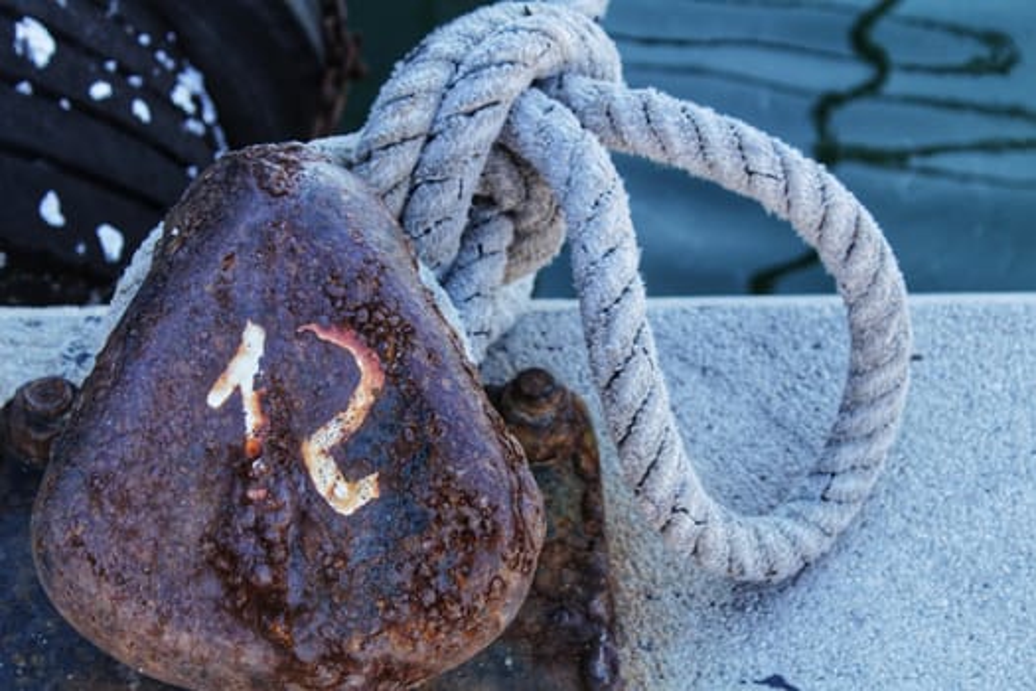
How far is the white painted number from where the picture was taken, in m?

1.1

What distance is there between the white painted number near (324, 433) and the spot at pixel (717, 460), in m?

0.4

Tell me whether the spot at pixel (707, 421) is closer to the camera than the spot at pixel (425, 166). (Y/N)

N

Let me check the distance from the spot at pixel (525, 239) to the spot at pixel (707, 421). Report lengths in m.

0.2

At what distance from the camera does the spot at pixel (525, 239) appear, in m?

1.4

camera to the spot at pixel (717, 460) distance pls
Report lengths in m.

1.4

